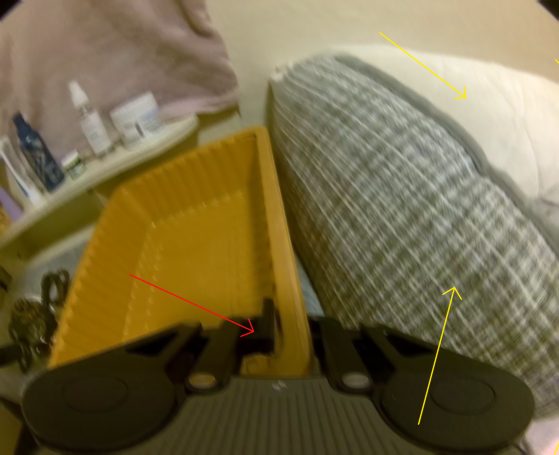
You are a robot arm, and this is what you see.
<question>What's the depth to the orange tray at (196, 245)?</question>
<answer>Around 24.9 centimeters.</answer>
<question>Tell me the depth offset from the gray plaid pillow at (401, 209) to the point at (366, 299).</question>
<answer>2.0 centimeters more distance.</answer>
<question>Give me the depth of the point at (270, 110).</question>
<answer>38.7 centimeters, roughly.</answer>
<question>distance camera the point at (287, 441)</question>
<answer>3.8 centimeters.</answer>
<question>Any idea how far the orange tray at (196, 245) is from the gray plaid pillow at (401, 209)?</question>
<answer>They're about 19.0 centimeters apart.</answer>
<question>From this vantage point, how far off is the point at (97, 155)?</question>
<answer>Maybe 28.8 centimeters.</answer>
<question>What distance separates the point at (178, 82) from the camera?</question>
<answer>Estimated at 28.3 centimeters.</answer>
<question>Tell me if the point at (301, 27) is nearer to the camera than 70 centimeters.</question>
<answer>Yes</answer>
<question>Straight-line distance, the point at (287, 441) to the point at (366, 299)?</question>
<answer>It's about 12.5 centimeters.</answer>
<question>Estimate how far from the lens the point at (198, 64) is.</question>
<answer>That's 26.9 centimeters.</answer>
